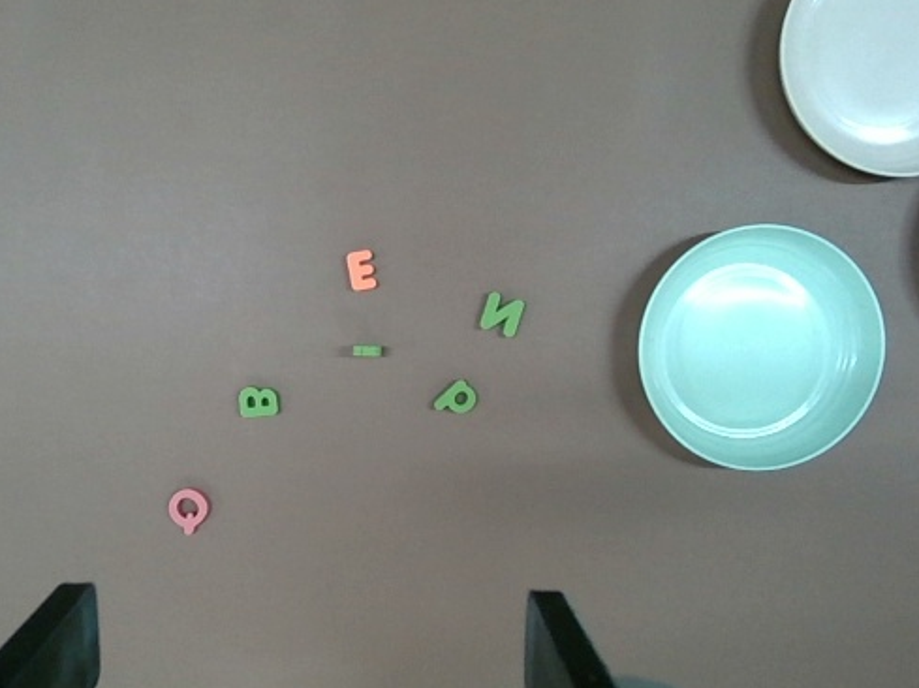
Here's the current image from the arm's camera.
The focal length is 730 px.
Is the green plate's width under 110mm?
No

